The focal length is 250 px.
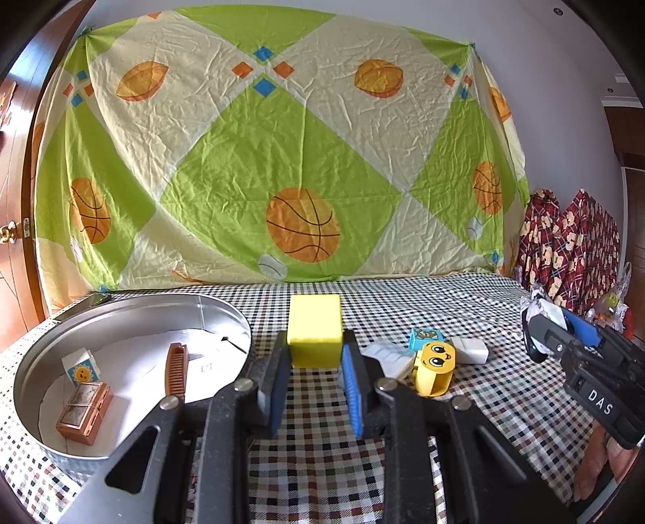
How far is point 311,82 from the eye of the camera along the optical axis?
1.353ft

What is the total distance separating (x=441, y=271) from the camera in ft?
1.964

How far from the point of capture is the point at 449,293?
48.6cm

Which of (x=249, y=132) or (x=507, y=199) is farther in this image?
(x=507, y=199)

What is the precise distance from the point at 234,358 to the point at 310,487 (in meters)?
0.169

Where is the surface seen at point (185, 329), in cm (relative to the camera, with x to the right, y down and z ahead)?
(-18.0, 7.4, 30.2)

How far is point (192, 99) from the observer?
0.370 m

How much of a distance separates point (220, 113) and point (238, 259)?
320mm

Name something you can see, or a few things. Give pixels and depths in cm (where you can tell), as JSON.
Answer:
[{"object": "sun-print block", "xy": [80, 369]}, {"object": "yellow face block", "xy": [433, 369], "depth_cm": 20.3}, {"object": "yellow cube", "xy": [315, 331], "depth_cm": 10.8}, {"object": "brown box", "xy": [82, 413]}, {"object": "round tin", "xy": [225, 319], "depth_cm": 27.6}, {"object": "comb", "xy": [176, 371], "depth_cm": 20.7}]

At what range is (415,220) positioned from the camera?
1.797 ft

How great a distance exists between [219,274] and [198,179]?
8.36 inches

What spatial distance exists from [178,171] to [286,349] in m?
0.472

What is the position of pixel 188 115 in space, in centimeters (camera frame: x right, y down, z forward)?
(-26.2, -32.9, 37.9)

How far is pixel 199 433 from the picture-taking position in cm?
6.4

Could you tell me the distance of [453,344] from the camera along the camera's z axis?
0.260 meters

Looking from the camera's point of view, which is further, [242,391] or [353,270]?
[353,270]

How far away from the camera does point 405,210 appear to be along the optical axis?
53.5 centimetres

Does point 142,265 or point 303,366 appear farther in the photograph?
point 142,265
